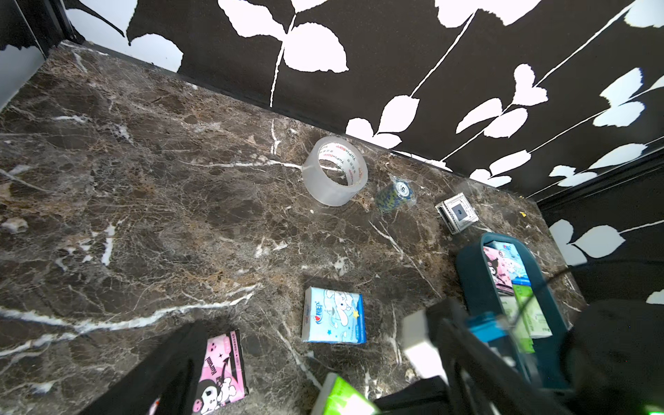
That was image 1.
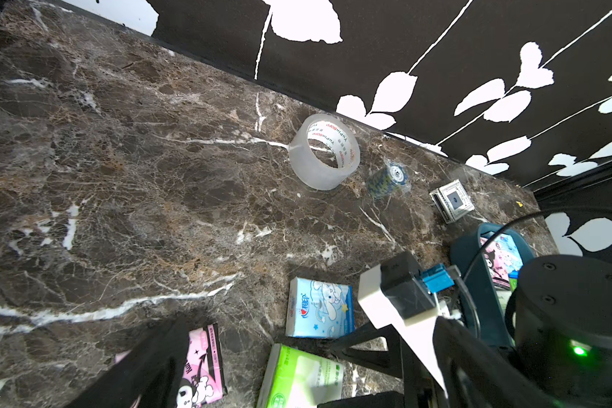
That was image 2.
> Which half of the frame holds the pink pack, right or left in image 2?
Left.
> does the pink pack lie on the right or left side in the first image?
Left.
